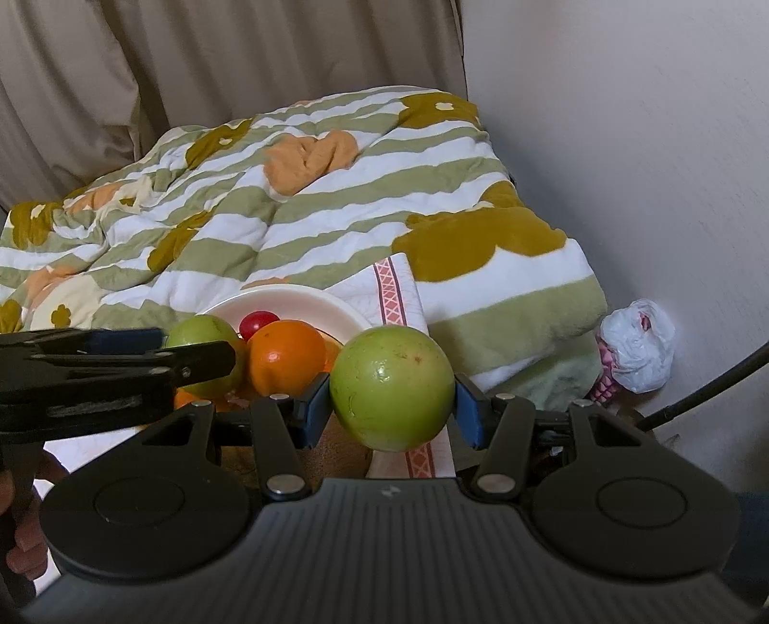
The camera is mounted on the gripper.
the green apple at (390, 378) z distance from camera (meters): 0.115
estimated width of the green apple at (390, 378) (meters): 0.044
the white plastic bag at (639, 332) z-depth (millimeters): 499
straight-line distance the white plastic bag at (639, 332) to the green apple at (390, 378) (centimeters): 57.1
